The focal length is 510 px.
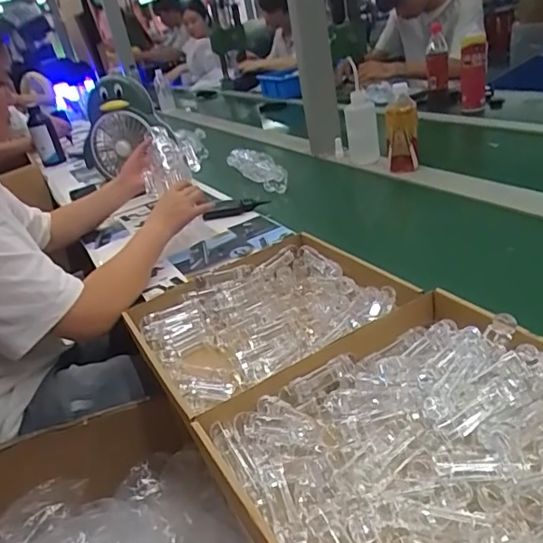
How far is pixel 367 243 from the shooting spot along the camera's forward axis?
1253 mm

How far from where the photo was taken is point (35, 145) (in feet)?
6.265

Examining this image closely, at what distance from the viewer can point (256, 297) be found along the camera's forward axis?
0.724 m

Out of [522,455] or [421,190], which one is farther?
[421,190]

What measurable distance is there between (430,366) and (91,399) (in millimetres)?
552

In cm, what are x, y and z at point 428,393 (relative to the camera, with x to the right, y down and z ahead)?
(13.9, 10.8, 45.2)

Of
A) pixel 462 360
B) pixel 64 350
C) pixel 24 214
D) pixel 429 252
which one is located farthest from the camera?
pixel 429 252

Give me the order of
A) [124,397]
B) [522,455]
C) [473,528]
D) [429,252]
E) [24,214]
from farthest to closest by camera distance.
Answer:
[429,252], [24,214], [124,397], [522,455], [473,528]

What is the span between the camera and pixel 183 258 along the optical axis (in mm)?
945

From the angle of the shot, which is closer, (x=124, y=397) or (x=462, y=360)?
(x=462, y=360)

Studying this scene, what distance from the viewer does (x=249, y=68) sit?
2739 millimetres

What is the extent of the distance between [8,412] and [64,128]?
1472mm

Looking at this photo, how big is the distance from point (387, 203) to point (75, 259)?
2.438 feet

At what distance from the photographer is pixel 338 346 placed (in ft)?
1.787

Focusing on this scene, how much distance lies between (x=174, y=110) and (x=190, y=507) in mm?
2401

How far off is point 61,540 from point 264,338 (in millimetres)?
384

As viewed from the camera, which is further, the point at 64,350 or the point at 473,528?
the point at 64,350

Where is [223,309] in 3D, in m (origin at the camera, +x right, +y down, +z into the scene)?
(-0.067, 0.052, 0.711)

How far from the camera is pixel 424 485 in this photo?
1.288 ft

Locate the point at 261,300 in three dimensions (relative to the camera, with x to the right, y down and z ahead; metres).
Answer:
(-0.015, 0.042, 0.723)

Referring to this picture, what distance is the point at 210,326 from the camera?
2.234 feet

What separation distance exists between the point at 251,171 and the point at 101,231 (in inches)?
15.68

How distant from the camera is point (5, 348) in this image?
2.403 feet
